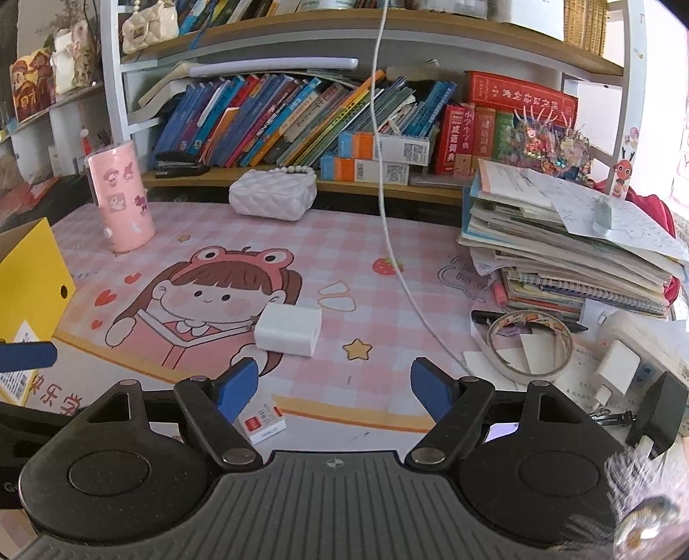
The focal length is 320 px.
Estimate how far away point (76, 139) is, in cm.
68.7
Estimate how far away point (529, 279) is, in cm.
29.4
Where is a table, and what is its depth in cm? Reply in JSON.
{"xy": [431, 241], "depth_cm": 43.0}
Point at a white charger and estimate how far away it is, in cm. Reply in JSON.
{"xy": [290, 331], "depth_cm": 26.1}
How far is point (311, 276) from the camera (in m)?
0.365
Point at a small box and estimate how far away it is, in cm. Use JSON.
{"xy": [263, 420], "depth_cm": 20.5}
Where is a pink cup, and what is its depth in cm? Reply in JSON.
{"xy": [123, 198], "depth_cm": 37.8}
